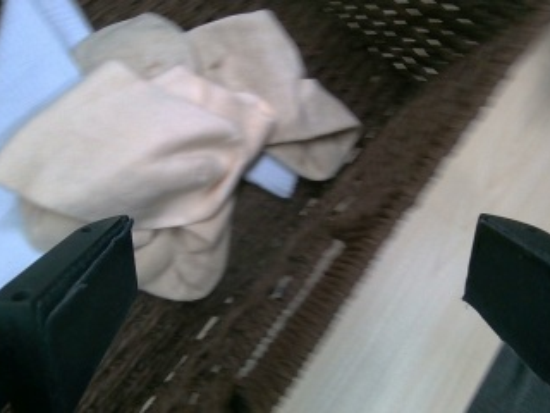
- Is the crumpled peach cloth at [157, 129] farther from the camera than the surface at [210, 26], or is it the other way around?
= surface at [210, 26]
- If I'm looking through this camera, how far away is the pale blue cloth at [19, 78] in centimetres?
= 18.8
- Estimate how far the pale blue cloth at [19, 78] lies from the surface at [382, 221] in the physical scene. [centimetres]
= 19.3
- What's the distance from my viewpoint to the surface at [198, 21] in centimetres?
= 24.8
